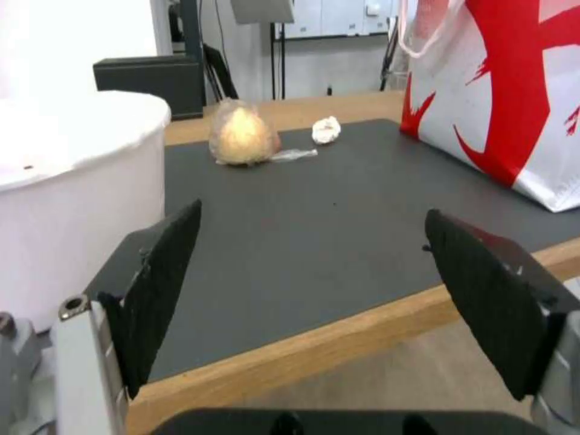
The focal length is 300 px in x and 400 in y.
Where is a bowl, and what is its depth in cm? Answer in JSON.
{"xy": [78, 199], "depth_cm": 17.6}
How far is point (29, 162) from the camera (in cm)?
30.6
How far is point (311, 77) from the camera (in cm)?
351.3
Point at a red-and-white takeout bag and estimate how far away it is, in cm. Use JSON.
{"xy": [513, 90], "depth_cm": 31.9}
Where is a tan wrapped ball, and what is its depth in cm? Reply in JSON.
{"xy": [241, 134], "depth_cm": 41.1}
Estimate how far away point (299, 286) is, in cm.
23.5
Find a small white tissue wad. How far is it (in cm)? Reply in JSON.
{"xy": [327, 129], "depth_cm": 50.7}
